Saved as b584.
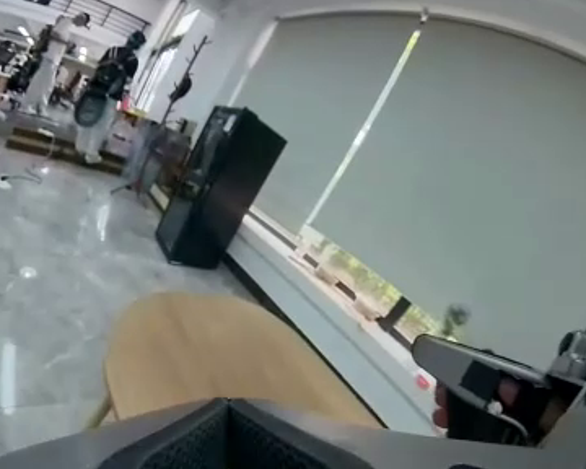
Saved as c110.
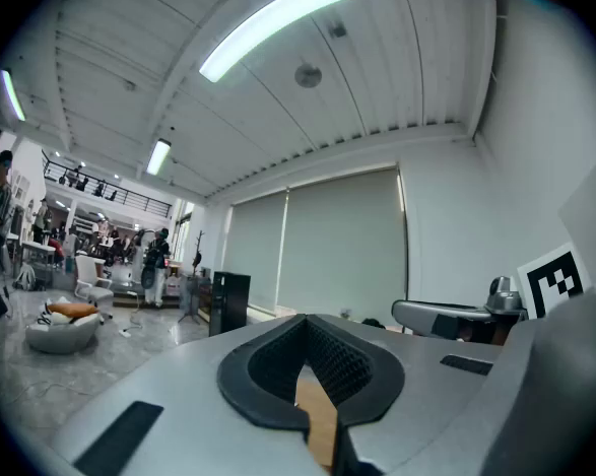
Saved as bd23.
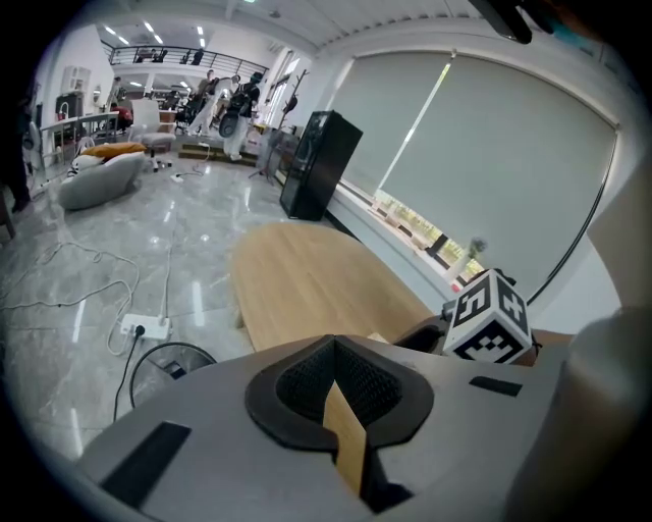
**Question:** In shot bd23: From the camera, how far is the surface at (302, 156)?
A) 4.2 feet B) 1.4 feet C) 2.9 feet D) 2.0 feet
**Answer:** A) 4.2 feet

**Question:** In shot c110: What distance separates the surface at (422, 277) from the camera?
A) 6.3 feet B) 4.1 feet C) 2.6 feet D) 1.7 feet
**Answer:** B) 4.1 feet

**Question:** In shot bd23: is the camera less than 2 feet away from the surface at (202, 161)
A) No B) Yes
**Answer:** A) No

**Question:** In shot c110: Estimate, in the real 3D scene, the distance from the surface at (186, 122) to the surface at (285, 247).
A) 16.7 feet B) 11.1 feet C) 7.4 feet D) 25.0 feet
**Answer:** C) 7.4 feet

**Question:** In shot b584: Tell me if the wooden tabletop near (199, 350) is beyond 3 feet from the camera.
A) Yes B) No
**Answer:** B) No

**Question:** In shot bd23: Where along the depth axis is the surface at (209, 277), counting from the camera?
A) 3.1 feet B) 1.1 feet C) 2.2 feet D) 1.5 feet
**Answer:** C) 2.2 feet

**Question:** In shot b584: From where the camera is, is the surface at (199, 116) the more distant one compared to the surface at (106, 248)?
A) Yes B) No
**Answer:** A) Yes

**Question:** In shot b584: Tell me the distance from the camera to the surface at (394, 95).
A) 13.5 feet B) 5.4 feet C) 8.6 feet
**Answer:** B) 5.4 feet

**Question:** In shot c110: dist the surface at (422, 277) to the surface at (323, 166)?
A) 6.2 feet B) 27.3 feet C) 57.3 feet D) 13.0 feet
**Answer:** A) 6.2 feet

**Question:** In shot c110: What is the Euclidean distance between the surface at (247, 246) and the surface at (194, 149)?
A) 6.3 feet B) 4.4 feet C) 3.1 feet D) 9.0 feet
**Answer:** A) 6.3 feet

